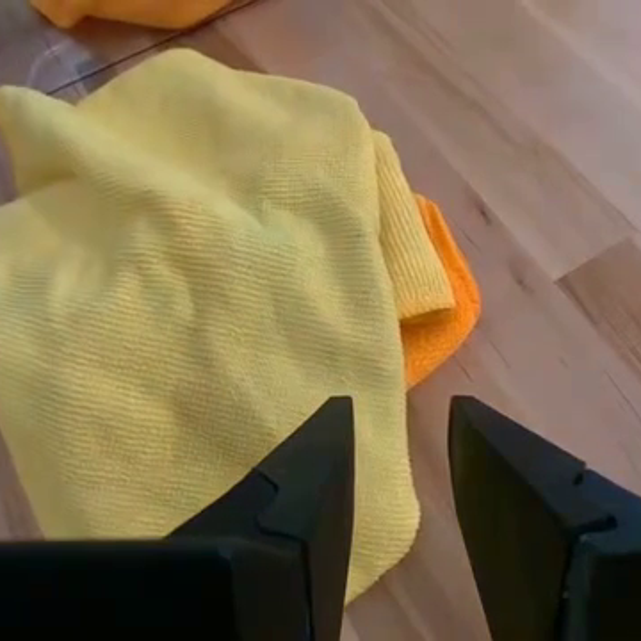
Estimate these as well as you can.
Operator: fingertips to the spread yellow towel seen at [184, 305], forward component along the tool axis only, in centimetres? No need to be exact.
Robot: 8
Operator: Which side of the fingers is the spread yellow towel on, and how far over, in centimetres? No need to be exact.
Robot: left: 7
